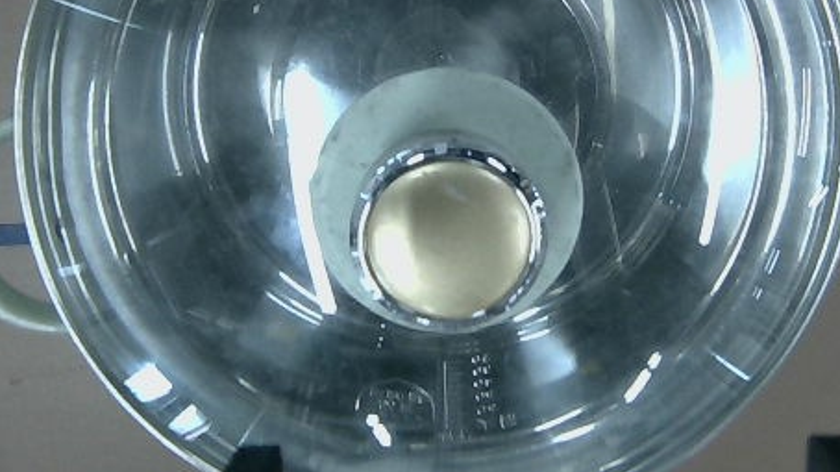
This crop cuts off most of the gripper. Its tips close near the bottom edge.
Along the tool's pointing axis, how far past the tip is the pot located at (x=441, y=165)? Measure in metres.
0.037 m
What's the sideways correction so the jaws line up with the pot located at (x=441, y=165)? Measure in metres.
Left by 0.020 m
